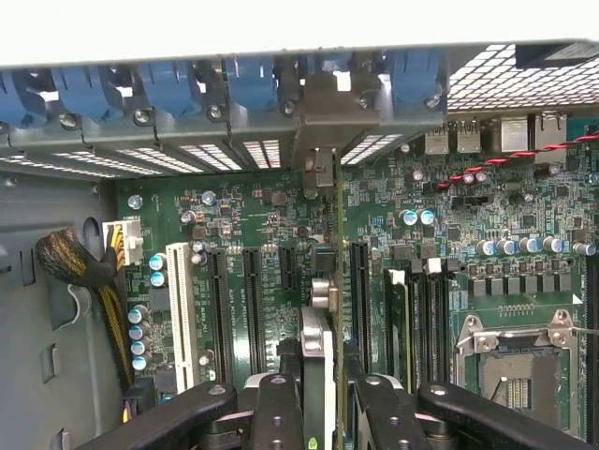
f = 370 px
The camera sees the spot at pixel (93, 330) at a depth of 0.189 m.
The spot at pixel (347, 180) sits 0.213 m from the camera.
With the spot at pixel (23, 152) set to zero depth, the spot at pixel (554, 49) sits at -0.032 m.
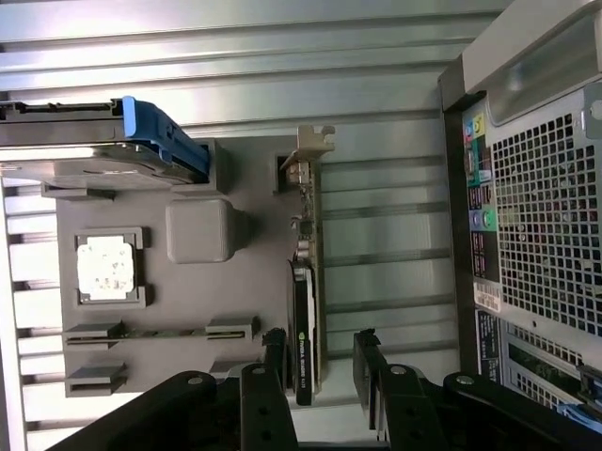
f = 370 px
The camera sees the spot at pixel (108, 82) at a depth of 0.309 m.
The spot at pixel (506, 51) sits 0.206 m from the camera.
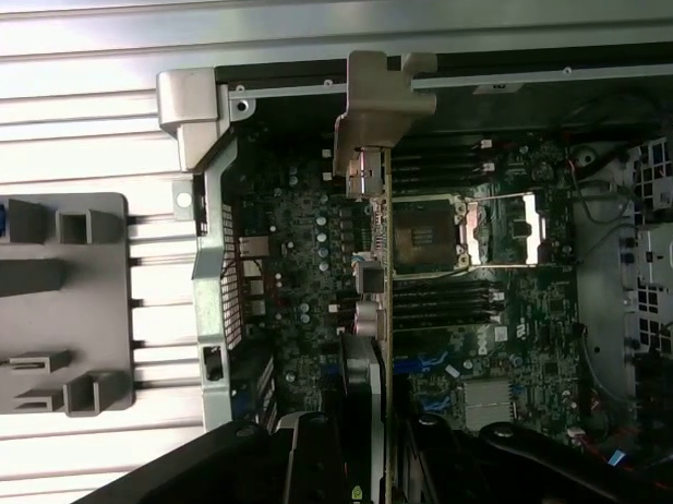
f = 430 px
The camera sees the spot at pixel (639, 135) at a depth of 0.398 m.
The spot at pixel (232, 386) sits 0.254 m from the camera.
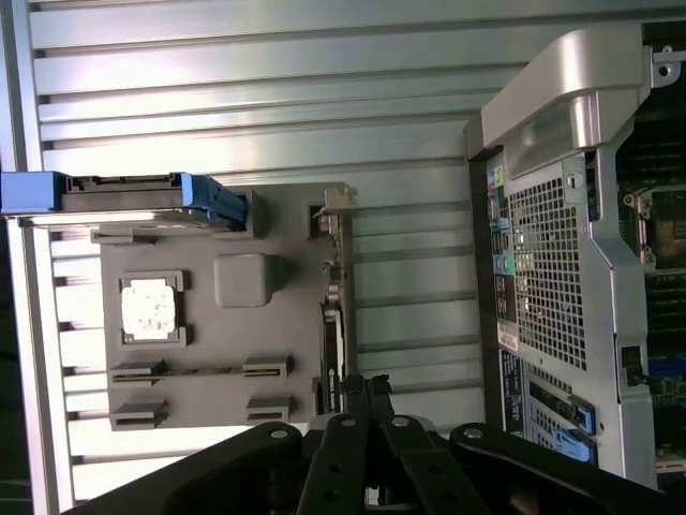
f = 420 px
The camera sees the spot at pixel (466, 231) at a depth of 0.370 m.
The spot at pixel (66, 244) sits 0.371 m from the camera.
